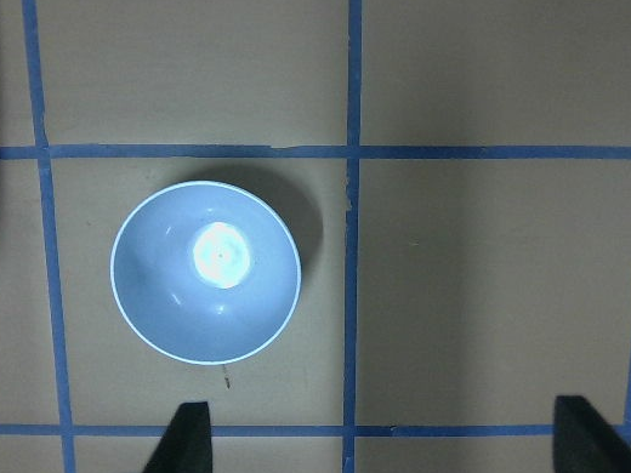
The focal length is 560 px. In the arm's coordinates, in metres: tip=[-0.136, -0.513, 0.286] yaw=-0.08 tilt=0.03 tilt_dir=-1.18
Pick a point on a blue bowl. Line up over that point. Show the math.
Blue bowl: pixel (205, 268)
Spot straight below the gripper: (348, 230)
Gap right in the image ≈ -0.115 m
Gap up in the image ≈ -0.027 m
Image right, in the arm's axes = (cos(yaw), sin(yaw)) = (cos(-0.08), sin(-0.08)) = (0.997, -0.080)
Image up, in the arm's axes = (-sin(yaw), cos(yaw)) = (0.080, 0.997)
Move = gap right * image right + gap up * image up = -0.115 * (0.997, -0.080) + (-0.027) * (0.080, 0.997) = (-0.117, -0.018) m
New position = tip + move = (-0.136, -0.513) + (-0.117, -0.018) = (-0.253, -0.531) m
Length of the move = sqrt((-0.117)^2 + (-0.018)^2) = 0.118 m
Already lined up (within 0.02 m)? 0.118 >= 0.02, so no
